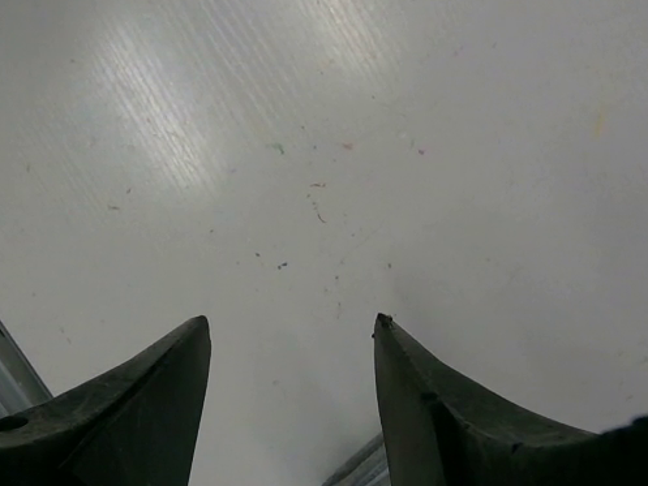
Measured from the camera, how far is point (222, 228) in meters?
0.31

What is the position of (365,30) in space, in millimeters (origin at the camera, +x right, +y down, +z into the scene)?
(23, -117, 286)

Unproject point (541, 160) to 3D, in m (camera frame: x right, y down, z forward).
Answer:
(0.121, -0.046, 0.290)

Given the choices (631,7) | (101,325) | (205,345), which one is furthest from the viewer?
(101,325)

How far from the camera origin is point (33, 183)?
0.31 m

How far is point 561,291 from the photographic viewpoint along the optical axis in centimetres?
29.9

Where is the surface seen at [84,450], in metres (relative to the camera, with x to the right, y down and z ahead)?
(-0.032, 0.028, 0.066)

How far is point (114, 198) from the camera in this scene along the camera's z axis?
30.8cm

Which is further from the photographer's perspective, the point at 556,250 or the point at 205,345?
the point at 556,250

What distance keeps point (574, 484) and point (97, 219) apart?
314 mm

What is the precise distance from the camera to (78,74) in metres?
0.30

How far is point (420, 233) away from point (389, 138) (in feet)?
0.19

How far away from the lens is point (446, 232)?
299mm

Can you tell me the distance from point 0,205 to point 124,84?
111 millimetres

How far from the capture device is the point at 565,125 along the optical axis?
0.29 meters

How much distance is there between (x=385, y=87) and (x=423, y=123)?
1.13 inches

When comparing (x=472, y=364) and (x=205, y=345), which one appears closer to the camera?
(x=205, y=345)

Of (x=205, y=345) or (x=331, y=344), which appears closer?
(x=205, y=345)

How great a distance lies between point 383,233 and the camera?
0.30 m

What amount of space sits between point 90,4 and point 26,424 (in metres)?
0.29

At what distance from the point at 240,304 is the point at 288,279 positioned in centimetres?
3.4

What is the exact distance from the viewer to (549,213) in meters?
0.29

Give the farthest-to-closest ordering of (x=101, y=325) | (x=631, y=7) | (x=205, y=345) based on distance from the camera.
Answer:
1. (x=101, y=325)
2. (x=631, y=7)
3. (x=205, y=345)
